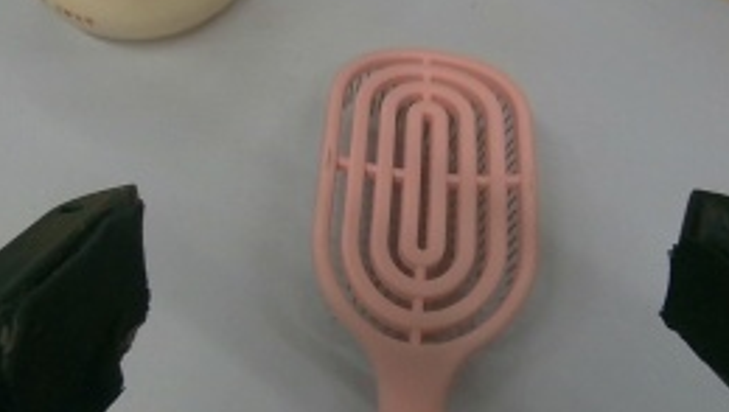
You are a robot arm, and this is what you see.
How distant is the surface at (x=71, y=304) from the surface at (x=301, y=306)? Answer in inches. 6.0
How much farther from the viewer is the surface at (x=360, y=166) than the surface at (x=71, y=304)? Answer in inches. 5.3
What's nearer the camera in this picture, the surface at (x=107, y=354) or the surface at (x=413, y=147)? surface at (x=107, y=354)
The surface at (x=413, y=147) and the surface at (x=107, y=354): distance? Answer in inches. 5.8
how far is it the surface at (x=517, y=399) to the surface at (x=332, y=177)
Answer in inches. 3.9
